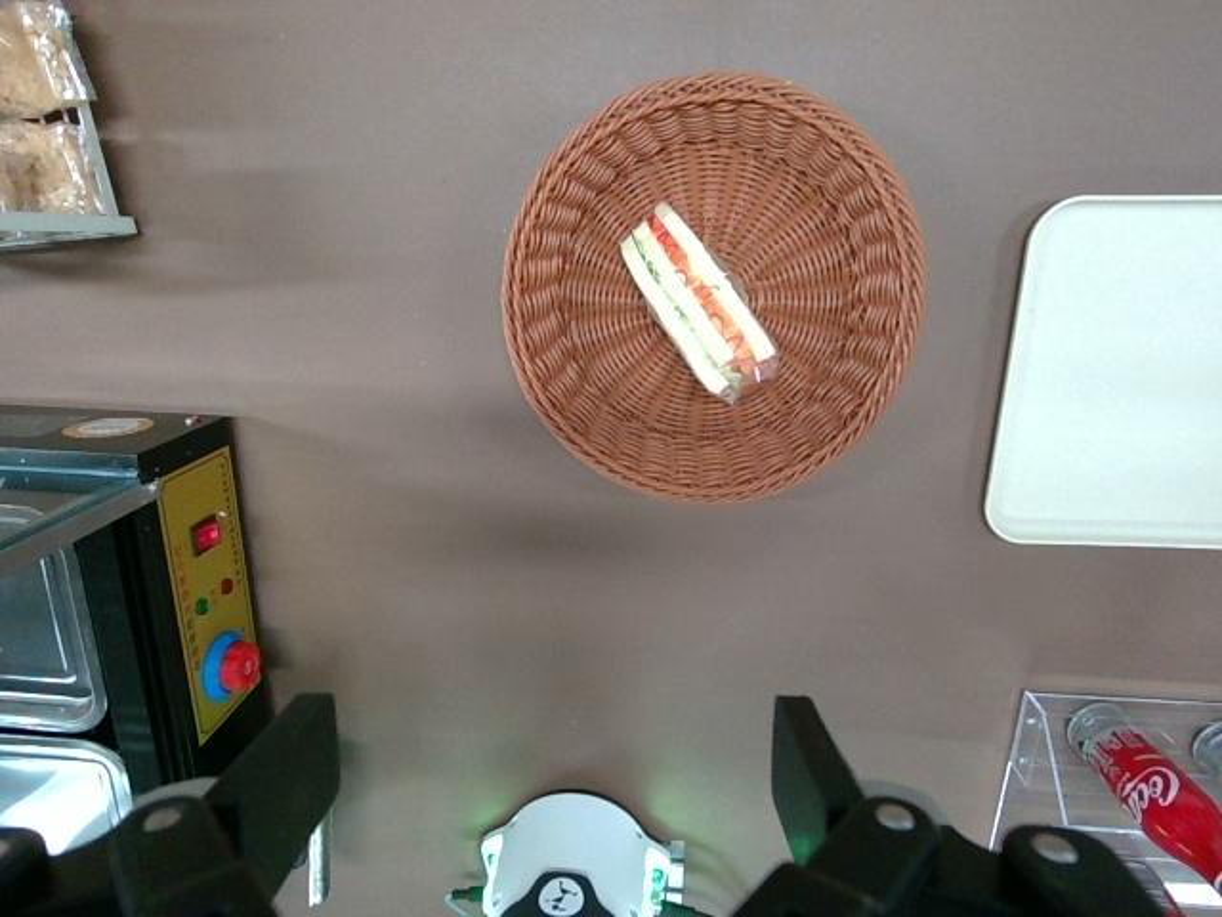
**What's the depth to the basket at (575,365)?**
I'd say 57.9 centimeters.

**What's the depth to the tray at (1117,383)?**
I'd say 56.4 centimeters.

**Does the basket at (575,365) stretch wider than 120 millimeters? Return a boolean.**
True

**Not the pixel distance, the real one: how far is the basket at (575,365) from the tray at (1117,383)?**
Just about 41.7 centimeters.

